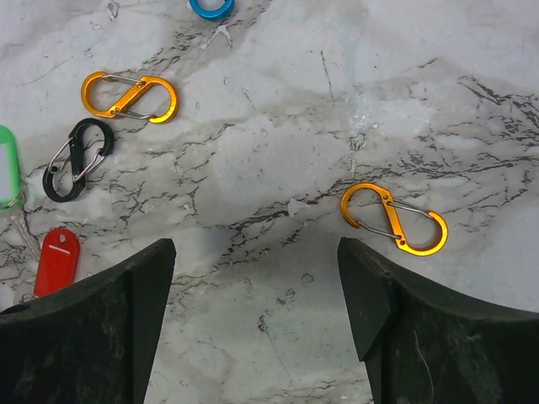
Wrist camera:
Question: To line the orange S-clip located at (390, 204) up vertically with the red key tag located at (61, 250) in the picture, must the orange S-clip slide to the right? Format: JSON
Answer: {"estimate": "no"}

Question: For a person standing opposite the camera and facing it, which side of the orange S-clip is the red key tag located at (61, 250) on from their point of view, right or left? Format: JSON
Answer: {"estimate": "right"}

